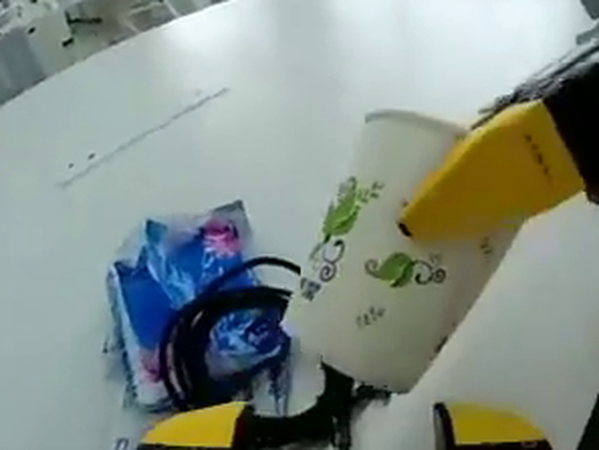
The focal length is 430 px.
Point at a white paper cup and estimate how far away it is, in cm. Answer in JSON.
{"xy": [380, 299], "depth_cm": 12.3}
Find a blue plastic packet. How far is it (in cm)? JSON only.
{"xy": [174, 255], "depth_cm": 30.0}
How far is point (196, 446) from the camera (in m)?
0.08
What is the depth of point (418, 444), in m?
0.22
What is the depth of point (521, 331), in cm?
27.0
